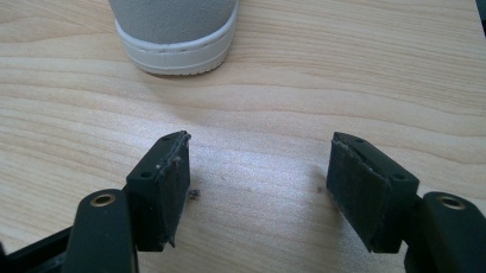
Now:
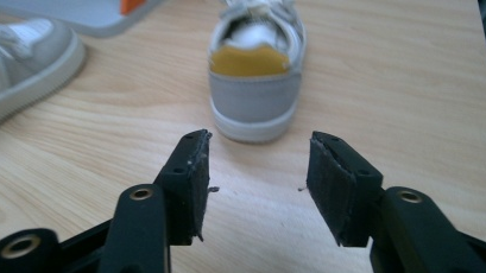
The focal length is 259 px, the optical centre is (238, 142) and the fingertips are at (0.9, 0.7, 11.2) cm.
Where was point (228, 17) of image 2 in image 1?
out of view
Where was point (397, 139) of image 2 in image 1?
[366, 59]
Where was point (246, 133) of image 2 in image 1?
[171, 63]
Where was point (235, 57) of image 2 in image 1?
out of view
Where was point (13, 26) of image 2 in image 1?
out of view
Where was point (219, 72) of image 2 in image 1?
out of view
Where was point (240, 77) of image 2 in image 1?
out of view
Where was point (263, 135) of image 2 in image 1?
[194, 65]
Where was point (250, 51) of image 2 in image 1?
out of view
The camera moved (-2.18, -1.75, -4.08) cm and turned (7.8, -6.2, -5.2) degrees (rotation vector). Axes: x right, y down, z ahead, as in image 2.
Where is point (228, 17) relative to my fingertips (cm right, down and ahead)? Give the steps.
In image 1: out of view, so can't triangulate
Estimated depth ≈ 16.9 cm
Right of the camera = (x − centre x) × depth / focal length = (228 − 238) × 16.9 / 259 = -0.7 cm
Down from the camera = (y − centre y) × depth / focal length = (17 − 142) × 16.9 / 259 = -8.2 cm
Offset = (right, down, depth) − fingertips = (-0.7, -8.2, 16.9) − (0.9, 0.7, 11.2) = (-1.6, -8.9, 5.7) cm
Is that point where the fingertips would close? no
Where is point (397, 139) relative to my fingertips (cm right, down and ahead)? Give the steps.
In image 1: (366, 59)
Lens distortion: small
With the camera's turn undone = (366, 59) rotated by (-7.8, 6.2, 5.2) degrees = (404, 106)
Shift in y = 106 − 139 = -33 px
Pixels from centre = 106 − 142 = -36 px
Depth = (focal length × move down − pixels from centre × move ahead) / shift = (259 × (-1.75) − (-36) × (-4.08)) / (-33) = (-453.25 − 146.88) / (-33) = -600.13 / (-33) = 18.2 cm
Right of the camera = (x − centre x) × depth / focal length = (397 − 238) × 18.2 / 259 = 11.2 cm
Down from the camera = (y − centre y) × depth / focal length = (139 − 142) × 18.2 / 259 = -0.2 cm
Offset = (right, down, depth) − fingertips = (11.2, -0.2, 18.2) − (0.9, 0.7, 11.2) = (10.3, -0.9, 7.0) cm
Is that point where the fingertips would close? no
